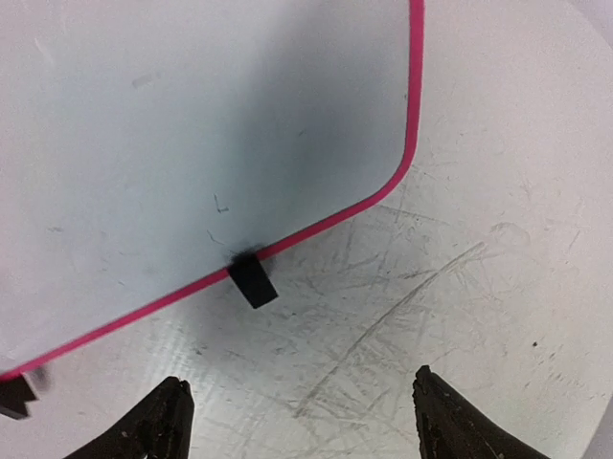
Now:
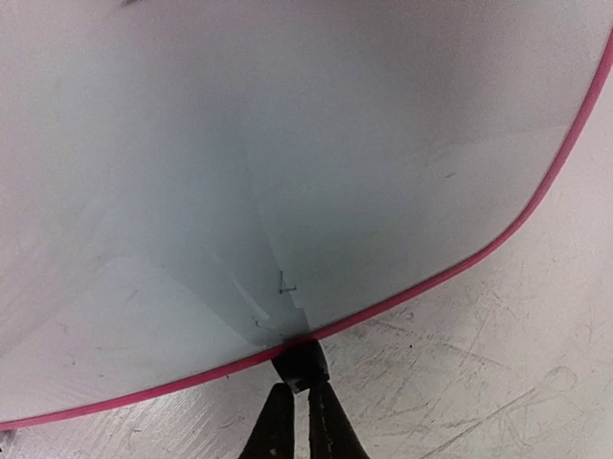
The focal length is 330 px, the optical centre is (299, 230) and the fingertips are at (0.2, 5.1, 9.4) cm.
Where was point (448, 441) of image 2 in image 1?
[411, 292]
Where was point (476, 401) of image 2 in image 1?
[424, 253]
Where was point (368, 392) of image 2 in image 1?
[323, 249]
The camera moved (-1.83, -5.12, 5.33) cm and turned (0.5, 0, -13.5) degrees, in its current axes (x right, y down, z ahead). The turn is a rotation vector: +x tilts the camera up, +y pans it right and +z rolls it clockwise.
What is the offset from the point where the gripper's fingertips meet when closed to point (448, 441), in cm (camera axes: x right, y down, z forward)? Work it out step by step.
Match in image 1: (411, 292)
Lens distortion: too large to triangulate
Estimated depth ~ 12.6 cm
Right of the camera ~ 7.2 cm
Down from the camera ~ 10.2 cm
Offset = (right, down, depth) - fingertips = (7.2, 10.2, 12.6) - (0.2, 5.1, 9.4) = (7.0, 5.1, 3.2) cm
Between the fingers? no
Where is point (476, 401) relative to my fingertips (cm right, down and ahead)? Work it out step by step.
Match in image 1: (424, 253)
Lens distortion: too large to triangulate
Estimated depth ~ 12.9 cm
Right of the camera ~ 8.5 cm
Down from the camera ~ 8.2 cm
Offset = (right, down, depth) - fingertips = (8.5, 8.2, 12.9) - (0.2, 5.1, 9.4) = (8.3, 3.1, 3.5) cm
Between the fingers? no
